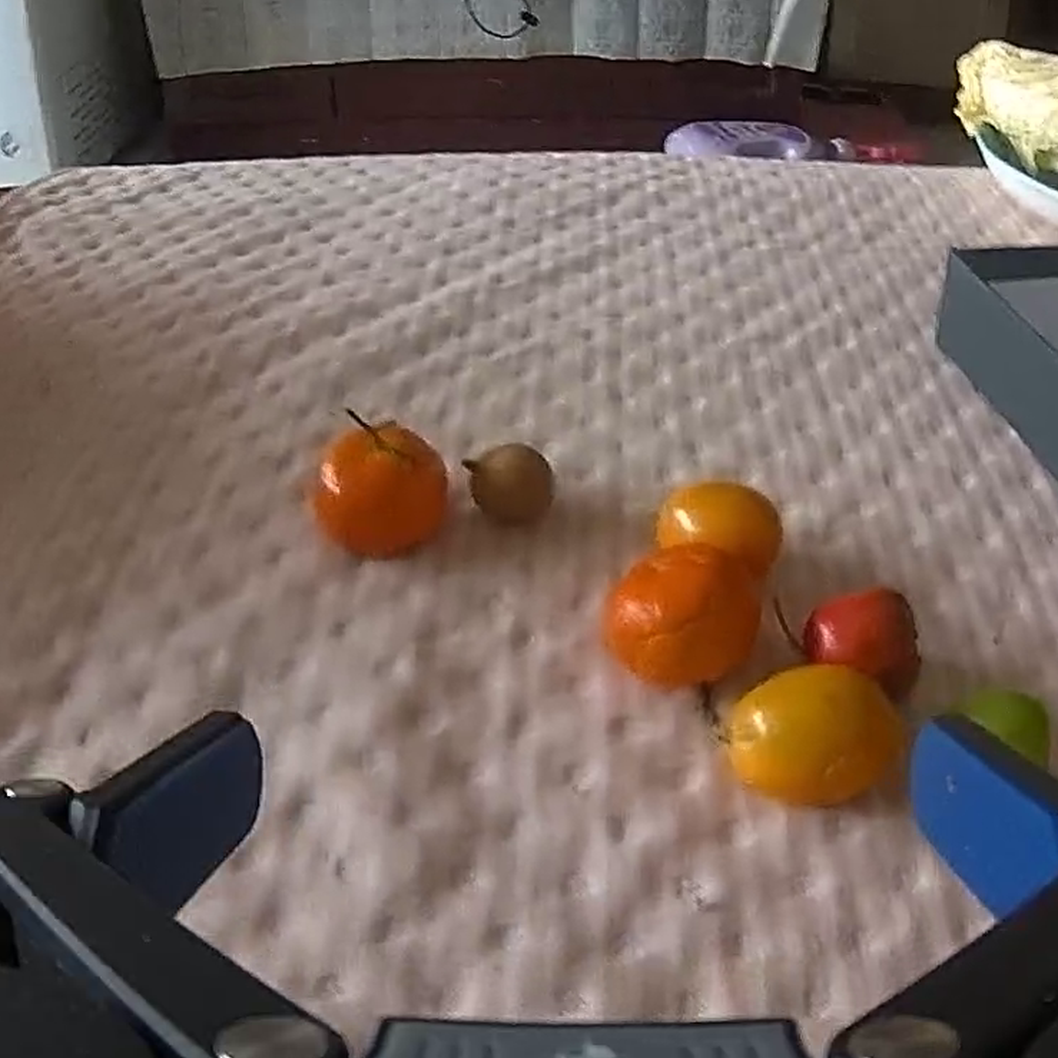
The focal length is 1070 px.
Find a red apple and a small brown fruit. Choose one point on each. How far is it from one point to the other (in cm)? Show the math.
Red apple: pixel (866, 629), depth ≈ 25.4 cm
Small brown fruit: pixel (508, 480), depth ≈ 31.5 cm
Gap across the image ≈ 9.9 cm
Depth gap = 31.5 − 25.4 = 6.1 cm
Straight-line distance = √(gap across the image² + depth gap²) = √(9.9² + 6.1²) = 11.6 cm
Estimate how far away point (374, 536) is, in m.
0.30
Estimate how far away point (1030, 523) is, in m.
0.33
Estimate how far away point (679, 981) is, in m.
0.20
